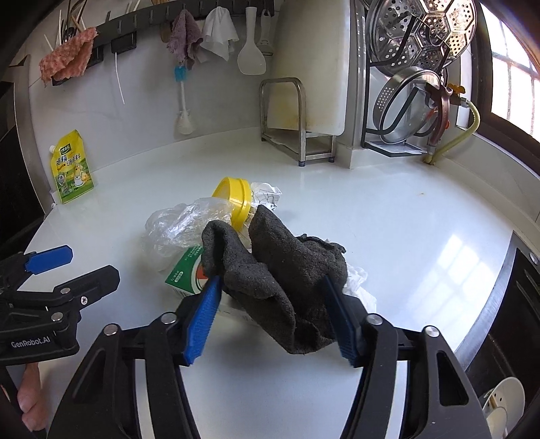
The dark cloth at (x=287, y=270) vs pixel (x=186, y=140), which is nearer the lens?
That would be the dark cloth at (x=287, y=270).
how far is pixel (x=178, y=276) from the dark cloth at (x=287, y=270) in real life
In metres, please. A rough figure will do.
Around 0.09 metres, point to point.
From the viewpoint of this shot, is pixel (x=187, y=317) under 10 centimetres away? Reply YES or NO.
YES
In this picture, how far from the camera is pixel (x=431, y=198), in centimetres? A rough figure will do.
Somewhere near 29 centimetres.
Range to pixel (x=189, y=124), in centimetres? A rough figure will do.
Pixel (x=189, y=124) sits about 44 centimetres away.
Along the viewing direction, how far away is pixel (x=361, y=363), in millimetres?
Maybe 61 millimetres.
